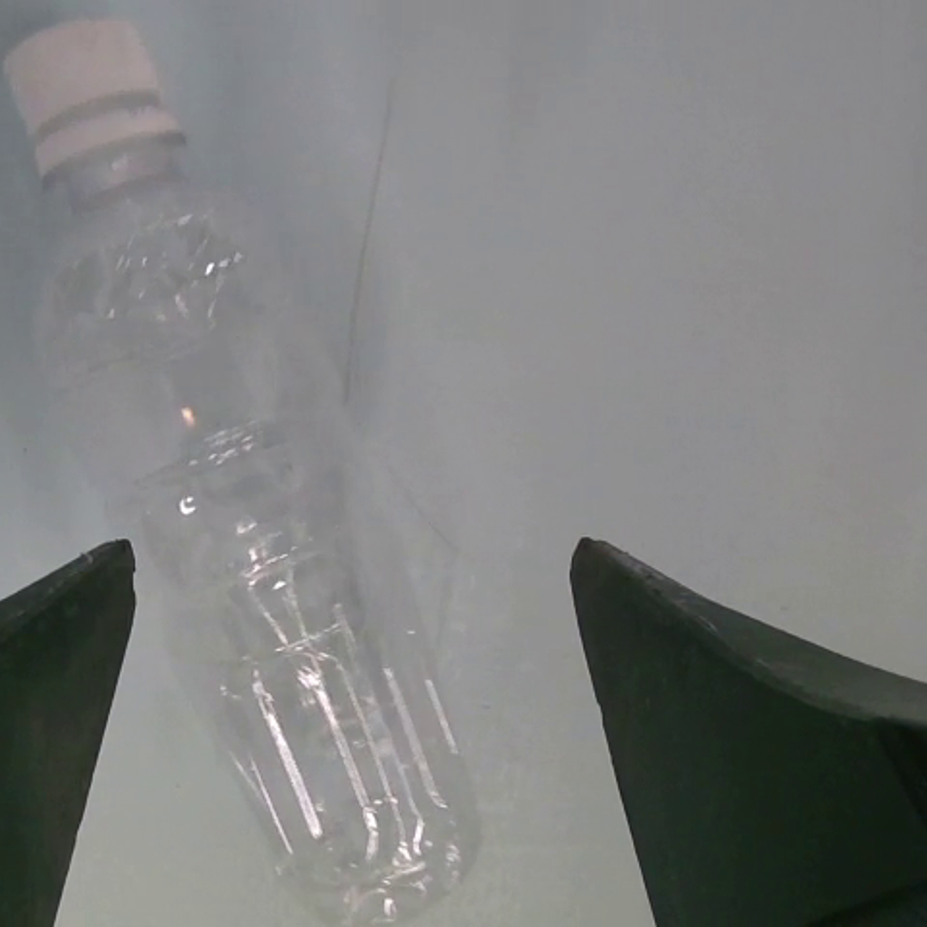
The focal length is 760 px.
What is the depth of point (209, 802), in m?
0.232
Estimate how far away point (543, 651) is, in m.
0.240
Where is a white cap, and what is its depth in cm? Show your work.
Location: (82, 78)
Edge pixels: (19, 113), (153, 69)
Apparent size = √((153 - 19)² + (113 - 69)²) = 141 px
Actual size ≈ 3.5 cm
Distance = focal length × actual size / apparent size = 760 × 3.5 / 141 = 18.9 cm
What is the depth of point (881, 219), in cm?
22.8
